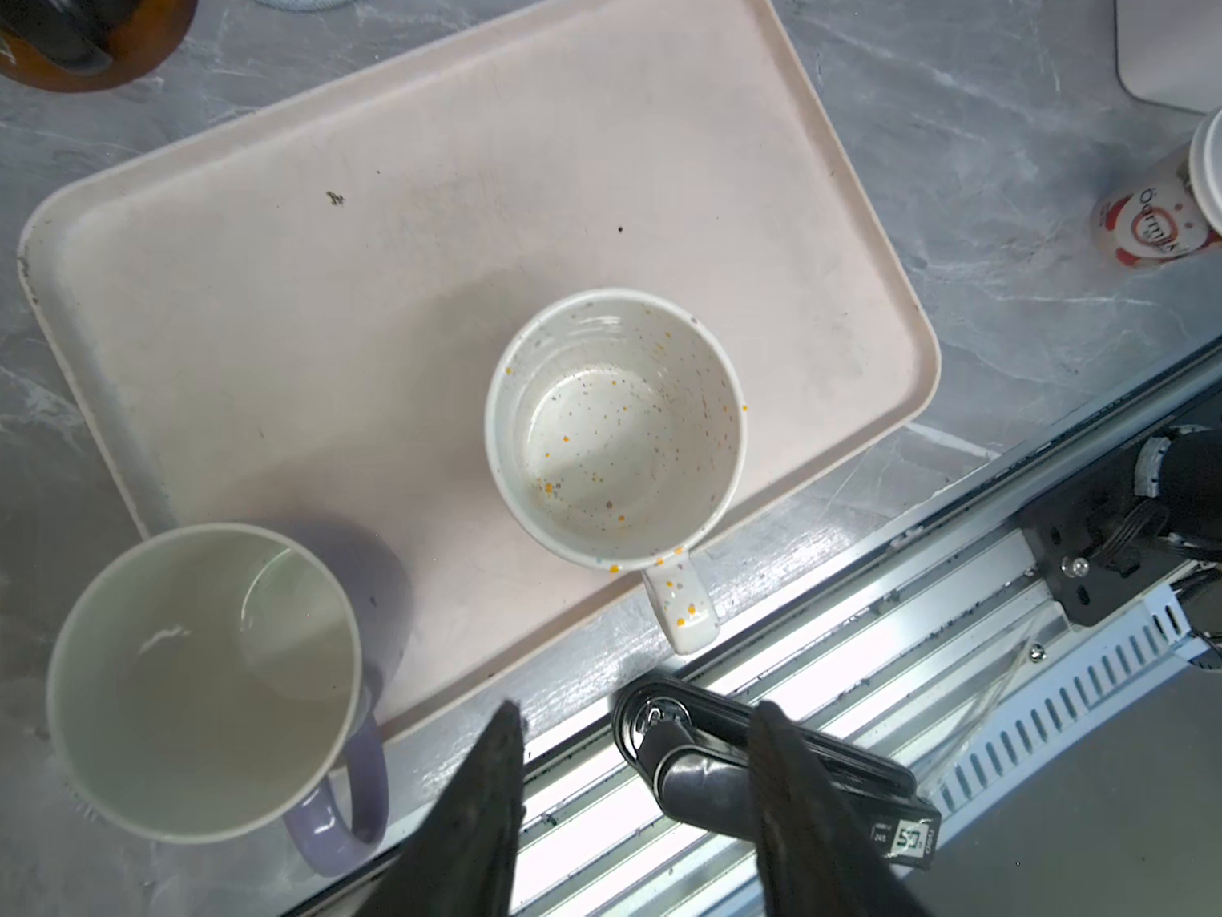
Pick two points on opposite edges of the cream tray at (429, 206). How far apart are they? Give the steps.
Actual size ≈ 38.4 cm
Edge pixels: (130, 511), (847, 157)
Size in pixels = √((847 − 130)² + (511 − 157)²) = 800 px
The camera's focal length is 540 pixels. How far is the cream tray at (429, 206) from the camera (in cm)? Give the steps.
Distance from the camera = focal length × actual size ÷ size in pixels = 540 × 38.4 ÷ 800 = 25.9 cm
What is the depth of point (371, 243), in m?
0.265
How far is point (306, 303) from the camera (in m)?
0.258
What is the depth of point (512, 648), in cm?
25.7
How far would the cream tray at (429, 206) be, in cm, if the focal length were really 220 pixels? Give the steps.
Distance from the camera = focal length × actual size ÷ size in pixels = 220 × 38.4 ÷ 800 = 10.6 cm
